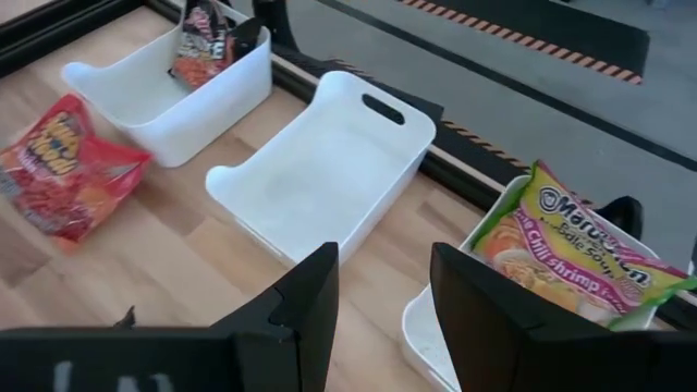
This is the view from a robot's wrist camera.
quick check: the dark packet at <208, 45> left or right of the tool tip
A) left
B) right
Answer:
A)
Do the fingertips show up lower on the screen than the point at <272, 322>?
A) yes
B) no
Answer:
B)
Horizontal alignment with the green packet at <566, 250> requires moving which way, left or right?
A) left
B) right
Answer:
B)
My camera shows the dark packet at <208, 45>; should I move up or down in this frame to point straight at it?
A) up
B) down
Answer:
A)
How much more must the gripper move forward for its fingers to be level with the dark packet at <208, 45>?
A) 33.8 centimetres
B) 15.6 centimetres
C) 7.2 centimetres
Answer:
A)
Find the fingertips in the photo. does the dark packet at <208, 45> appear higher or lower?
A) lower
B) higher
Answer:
B)
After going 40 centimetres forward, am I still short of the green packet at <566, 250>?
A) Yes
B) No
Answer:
B)
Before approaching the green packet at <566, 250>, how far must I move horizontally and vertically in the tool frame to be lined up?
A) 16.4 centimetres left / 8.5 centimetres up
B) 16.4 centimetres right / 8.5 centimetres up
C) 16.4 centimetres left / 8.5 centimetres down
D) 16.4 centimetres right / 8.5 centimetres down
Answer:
D)
